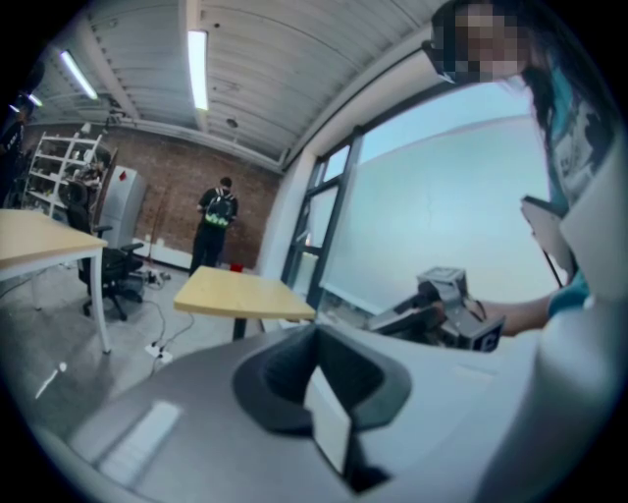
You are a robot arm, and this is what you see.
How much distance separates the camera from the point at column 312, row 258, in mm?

That's 1901 millimeters.

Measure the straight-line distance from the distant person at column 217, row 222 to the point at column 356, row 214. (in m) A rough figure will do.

That's roughly 1.73 meters.

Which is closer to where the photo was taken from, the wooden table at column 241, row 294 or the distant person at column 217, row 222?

That would be the wooden table.

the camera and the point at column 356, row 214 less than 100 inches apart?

Yes

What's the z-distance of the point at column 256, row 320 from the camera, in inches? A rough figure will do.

Estimated at 68 inches.

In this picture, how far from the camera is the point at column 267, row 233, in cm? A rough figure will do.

Its depth is about 278 centimeters.

